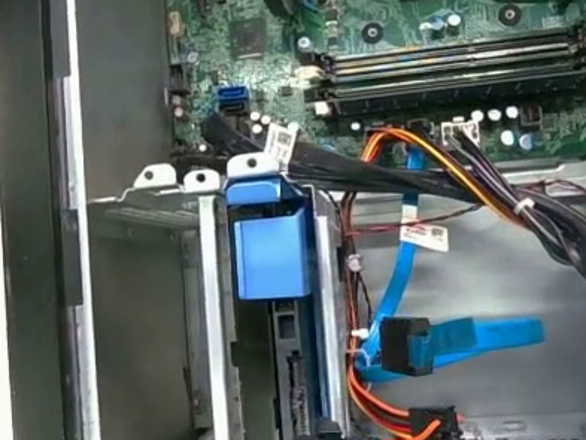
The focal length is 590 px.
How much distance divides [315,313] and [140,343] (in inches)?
4.35

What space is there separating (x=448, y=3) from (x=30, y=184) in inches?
9.75

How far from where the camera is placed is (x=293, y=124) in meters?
0.333

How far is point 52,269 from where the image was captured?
7.44 inches

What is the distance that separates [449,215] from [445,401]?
4.74 inches

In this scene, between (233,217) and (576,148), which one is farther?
(576,148)

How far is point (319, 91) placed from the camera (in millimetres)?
325

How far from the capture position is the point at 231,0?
13.89 inches

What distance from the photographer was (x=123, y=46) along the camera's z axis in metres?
0.273

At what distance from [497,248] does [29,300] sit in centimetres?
25.0

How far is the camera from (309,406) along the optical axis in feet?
0.644

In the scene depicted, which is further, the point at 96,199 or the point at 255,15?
the point at 255,15

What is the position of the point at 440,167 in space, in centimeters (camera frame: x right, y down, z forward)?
(6.9, -2.4, 27.9)

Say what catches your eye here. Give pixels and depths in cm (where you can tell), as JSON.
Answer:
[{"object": "blue data cable", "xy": [462, 339]}, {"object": "disk", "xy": [269, 243], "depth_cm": 19.5}]

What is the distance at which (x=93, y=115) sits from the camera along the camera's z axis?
0.743 ft

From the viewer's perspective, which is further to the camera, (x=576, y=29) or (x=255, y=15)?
(x=255, y=15)

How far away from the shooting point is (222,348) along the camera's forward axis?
0.651 ft

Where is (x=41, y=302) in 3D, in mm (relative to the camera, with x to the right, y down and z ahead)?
(-81, 26, 189)
